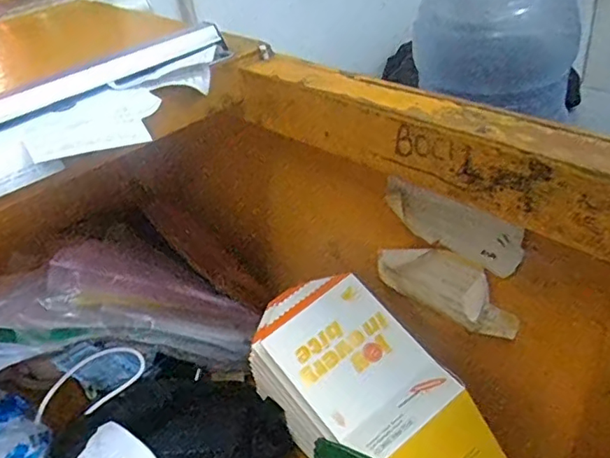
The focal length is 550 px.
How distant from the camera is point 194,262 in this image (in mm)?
704

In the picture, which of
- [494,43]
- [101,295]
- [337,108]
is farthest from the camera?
[494,43]

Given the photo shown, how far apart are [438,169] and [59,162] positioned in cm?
25.6

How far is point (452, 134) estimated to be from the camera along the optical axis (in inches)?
13.32

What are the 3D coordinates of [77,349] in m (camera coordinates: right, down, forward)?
(-0.238, 0.126, 0.577)

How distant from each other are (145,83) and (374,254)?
0.843 ft

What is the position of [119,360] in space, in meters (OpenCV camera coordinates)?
(-0.202, 0.143, 0.601)

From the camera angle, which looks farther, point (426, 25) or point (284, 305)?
point (426, 25)

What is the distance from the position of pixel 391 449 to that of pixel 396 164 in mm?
211

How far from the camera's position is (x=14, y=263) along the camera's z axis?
0.711m

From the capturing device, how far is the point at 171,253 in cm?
71.4

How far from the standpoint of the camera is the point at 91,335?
565 millimetres

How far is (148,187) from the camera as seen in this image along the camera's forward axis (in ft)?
2.292

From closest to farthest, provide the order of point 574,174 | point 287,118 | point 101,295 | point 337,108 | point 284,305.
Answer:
point 574,174 → point 337,108 → point 287,118 → point 284,305 → point 101,295

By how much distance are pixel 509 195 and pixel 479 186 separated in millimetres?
20

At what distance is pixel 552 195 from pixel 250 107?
273 mm

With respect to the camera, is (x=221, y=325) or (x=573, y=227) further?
(x=221, y=325)

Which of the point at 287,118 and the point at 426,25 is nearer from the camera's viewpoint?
the point at 287,118

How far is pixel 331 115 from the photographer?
418mm

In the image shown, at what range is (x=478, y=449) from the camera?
425 mm

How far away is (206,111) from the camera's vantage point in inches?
18.23

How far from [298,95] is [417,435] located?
0.277m

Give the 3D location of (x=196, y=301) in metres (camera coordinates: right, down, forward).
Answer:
(-0.130, 0.087, 0.663)
